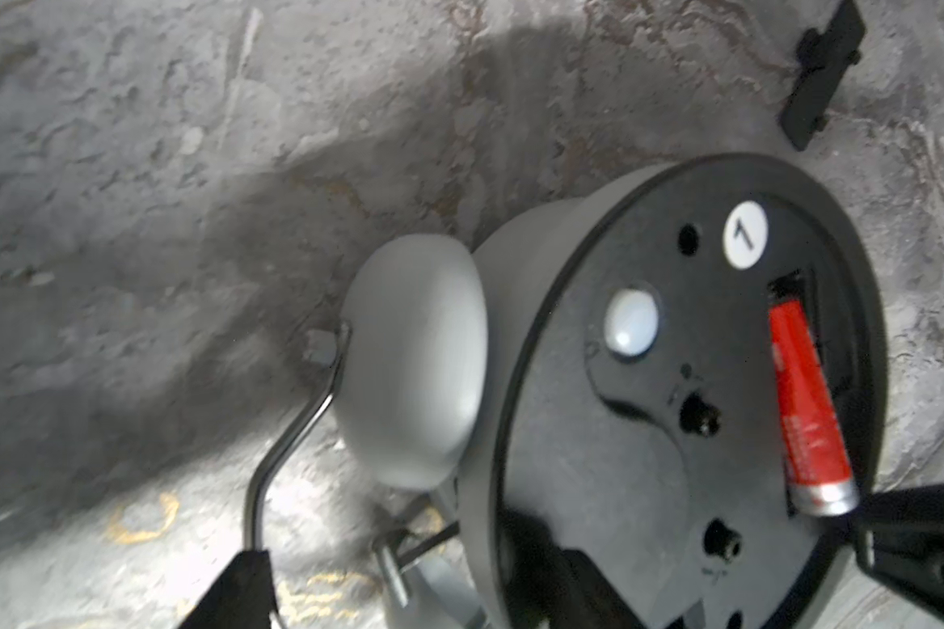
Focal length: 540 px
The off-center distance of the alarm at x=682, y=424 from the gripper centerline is 5.4cm right.
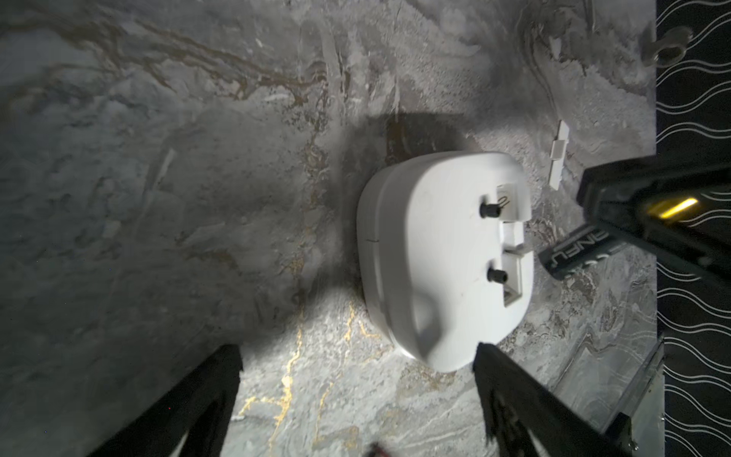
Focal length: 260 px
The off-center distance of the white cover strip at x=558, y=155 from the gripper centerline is 17.3cm right.
